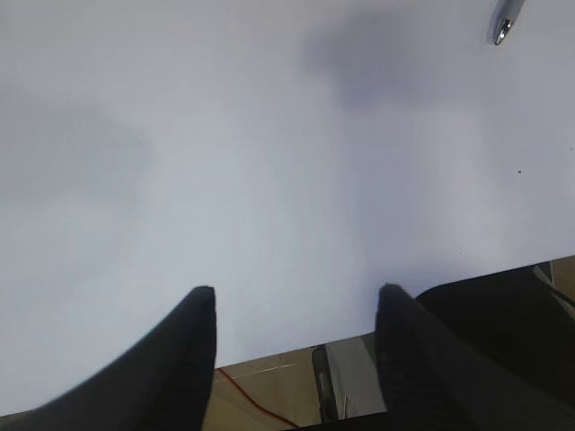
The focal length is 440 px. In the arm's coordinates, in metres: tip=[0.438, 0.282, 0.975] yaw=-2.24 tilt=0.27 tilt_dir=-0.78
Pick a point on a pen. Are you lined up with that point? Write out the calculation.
Pen: pixel (504, 30)
Where the gripper would land: (283, 217)
Offset right in the image ≈ 0.150 m
Offset up in the image ≈ 0.130 m
Image right, in the arm's axes = (cos(yaw), sin(yaw)) = (cos(-2.24), sin(-2.24)) = (-0.620, -0.784)
Image up, in the arm's axes = (-sin(yaw), cos(yaw)) = (0.784, -0.620)
Move = offset right × image right + offset up × image up = 0.150 × (-0.620, -0.784) + 0.130 × (0.784, -0.620) = (0.009, -0.198) m
Target = tip + move = (0.438, 0.282) + (0.009, -0.198) = (0.447, 0.084) m
Distance to move = √(0.009² + (-0.198)²) = 0.198 m
Lined up (within 0.02 m)? 0.198 ≥ 0.02, so no
